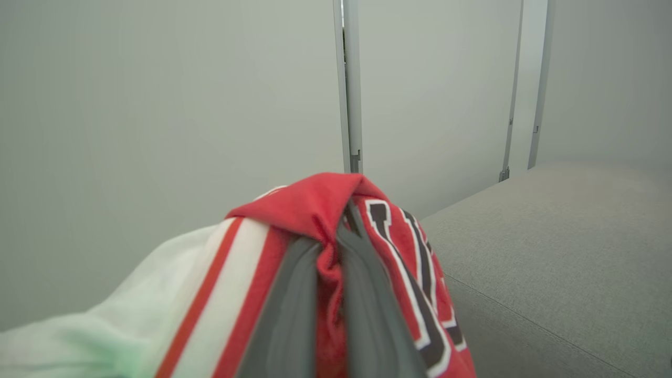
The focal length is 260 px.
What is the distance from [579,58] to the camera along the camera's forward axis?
1.053 meters

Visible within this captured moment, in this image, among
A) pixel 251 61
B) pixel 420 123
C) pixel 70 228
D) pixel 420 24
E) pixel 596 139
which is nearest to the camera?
pixel 70 228

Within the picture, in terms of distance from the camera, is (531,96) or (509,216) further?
(531,96)

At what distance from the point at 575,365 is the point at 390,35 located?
32.55 inches

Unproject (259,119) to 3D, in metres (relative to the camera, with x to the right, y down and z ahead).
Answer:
(-0.181, -0.142, 0.600)

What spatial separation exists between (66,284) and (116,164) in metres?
0.241

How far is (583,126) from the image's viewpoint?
110.6 centimetres

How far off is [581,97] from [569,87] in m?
0.072

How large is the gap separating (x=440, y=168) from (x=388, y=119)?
388mm

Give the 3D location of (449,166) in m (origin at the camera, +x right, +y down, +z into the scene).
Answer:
(0.495, -0.063, 1.125)

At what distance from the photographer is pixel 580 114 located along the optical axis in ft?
3.617

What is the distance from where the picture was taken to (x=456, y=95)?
3.381 ft

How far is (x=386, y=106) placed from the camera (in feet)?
2.712

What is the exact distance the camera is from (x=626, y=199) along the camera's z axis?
62.0cm

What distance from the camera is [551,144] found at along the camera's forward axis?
1.246m

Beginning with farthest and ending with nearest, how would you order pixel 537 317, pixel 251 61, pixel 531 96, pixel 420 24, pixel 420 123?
pixel 531 96 > pixel 420 123 > pixel 420 24 > pixel 251 61 > pixel 537 317

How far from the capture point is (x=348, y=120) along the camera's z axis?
774 millimetres

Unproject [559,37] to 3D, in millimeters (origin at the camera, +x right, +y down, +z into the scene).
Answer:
(994, -642, 1103)

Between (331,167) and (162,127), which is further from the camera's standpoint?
(331,167)

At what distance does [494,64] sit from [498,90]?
135 millimetres

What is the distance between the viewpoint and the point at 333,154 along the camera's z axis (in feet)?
2.453

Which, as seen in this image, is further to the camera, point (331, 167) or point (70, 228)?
point (331, 167)

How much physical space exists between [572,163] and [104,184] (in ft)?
4.529
